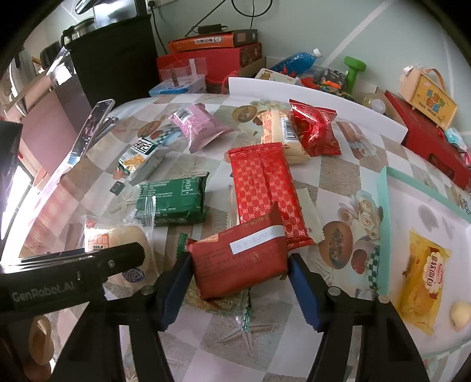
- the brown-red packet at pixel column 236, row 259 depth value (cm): 10.9
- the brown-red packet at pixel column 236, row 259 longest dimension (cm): 6.2
